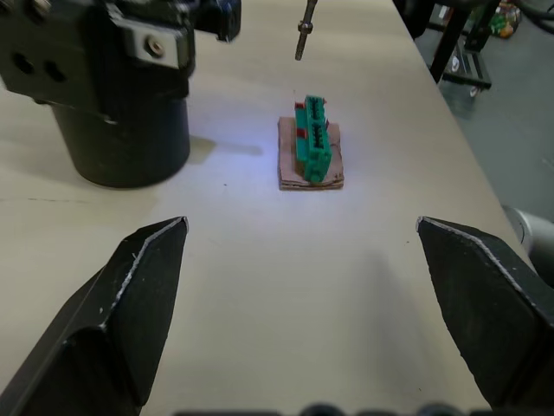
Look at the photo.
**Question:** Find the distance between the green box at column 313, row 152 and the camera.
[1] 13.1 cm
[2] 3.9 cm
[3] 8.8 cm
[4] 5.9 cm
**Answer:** 1

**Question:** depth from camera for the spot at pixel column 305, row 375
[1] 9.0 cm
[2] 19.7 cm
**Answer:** 1

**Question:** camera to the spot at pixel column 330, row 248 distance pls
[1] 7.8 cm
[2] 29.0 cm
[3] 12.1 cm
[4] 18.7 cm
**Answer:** 3

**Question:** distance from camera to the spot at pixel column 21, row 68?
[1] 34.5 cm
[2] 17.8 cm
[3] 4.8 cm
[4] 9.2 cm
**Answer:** 4

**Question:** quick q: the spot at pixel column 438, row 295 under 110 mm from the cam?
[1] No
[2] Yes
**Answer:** 2

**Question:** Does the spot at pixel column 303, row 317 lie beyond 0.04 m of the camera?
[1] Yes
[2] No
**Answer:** 1

